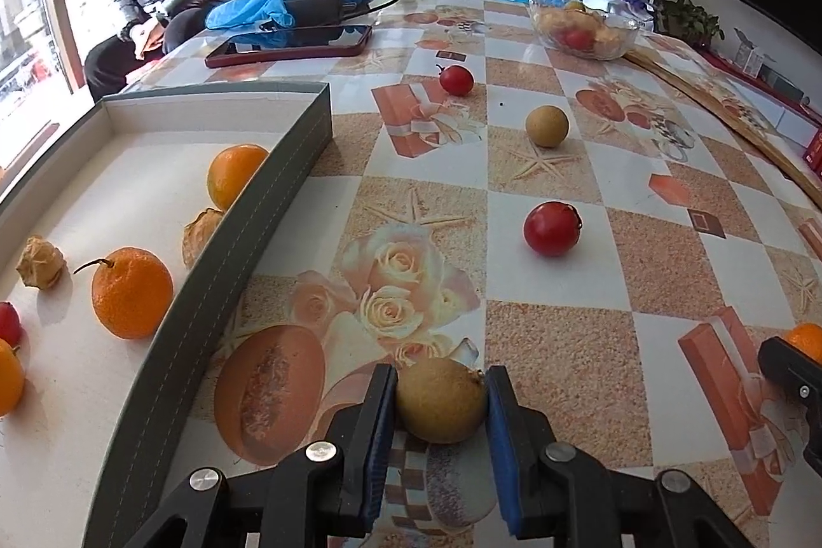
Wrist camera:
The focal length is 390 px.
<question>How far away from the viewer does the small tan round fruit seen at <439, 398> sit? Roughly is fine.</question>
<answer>0.10 m from the camera.</answer>
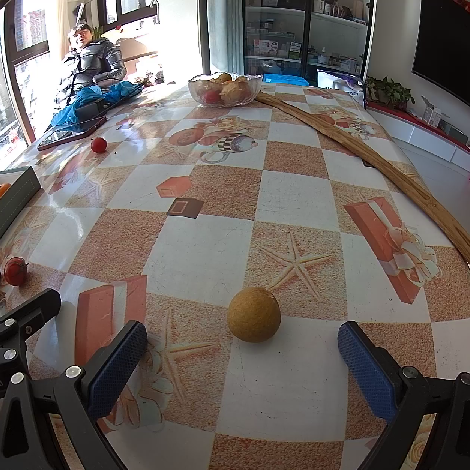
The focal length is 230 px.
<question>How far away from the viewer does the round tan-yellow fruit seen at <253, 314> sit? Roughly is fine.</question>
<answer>0.10 m from the camera.</answer>
